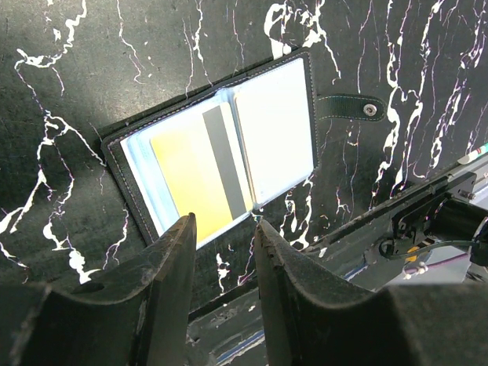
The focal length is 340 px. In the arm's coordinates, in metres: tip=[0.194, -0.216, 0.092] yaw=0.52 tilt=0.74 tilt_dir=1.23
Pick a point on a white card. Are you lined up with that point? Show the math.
White card: pixel (277, 135)
Where the gripper would land if lowered vertically: (160, 173)
Gap right in the picture ≈ 0.090 m
Gap up in the picture ≈ 0.007 m
Picture right, in the arm's axes = (cos(yaw), sin(yaw)) = (cos(0.52), sin(0.52)) = (0.868, 0.497)
Picture up, in the arm's axes = (-sin(yaw), cos(yaw)) = (-0.497, 0.868)
Move = gap right × picture right + gap up × picture up = 0.090 × (0.868, 0.497) + 0.007 × (-0.497, 0.868) = (0.075, 0.051) m
Target = tip + move = (0.194, -0.216) + (0.075, 0.051) = (0.269, -0.165) m
Distance to move = √(0.075² + 0.051²) = 0.091 m
Lined up (within 0.02 m)? 0.091 ≥ 0.02, so no
